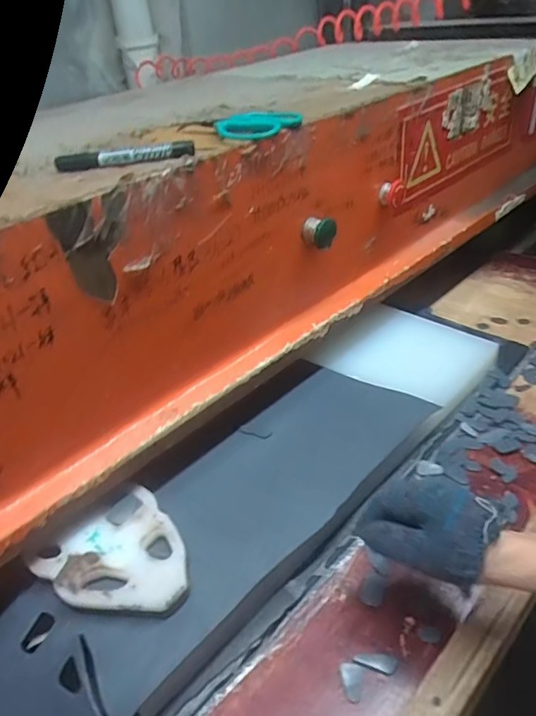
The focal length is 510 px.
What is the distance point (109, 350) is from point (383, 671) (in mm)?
365

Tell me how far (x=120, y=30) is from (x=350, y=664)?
1.686m

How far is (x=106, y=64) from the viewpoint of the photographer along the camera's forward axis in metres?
1.565

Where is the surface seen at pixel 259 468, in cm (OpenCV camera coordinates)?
(-1.0, 12.3, 57.2)

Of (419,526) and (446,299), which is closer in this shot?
(419,526)

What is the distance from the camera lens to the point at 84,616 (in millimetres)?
443

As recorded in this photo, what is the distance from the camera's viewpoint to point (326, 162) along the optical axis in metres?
0.573

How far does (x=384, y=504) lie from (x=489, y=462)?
0.805ft

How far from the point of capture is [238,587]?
45.2 cm

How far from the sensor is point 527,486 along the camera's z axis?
22.47 inches

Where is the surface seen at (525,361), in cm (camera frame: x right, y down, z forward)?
(37.0, 0.6, 73.5)

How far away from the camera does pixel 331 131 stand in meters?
0.557

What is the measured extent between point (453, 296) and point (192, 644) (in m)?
0.693

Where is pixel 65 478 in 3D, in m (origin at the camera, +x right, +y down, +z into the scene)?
(-0.183, 0.109, 0.464)

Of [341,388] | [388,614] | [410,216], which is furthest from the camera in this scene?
[410,216]

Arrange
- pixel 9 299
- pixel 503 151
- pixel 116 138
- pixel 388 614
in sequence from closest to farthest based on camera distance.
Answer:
pixel 9 299 → pixel 388 614 → pixel 116 138 → pixel 503 151

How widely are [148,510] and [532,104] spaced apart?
34.58 inches

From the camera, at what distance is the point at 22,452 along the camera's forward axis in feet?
1.438

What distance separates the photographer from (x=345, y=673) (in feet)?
1.424

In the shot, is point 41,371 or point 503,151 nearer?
point 41,371

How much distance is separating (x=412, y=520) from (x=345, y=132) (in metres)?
0.418

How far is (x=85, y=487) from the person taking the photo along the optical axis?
0.471 m
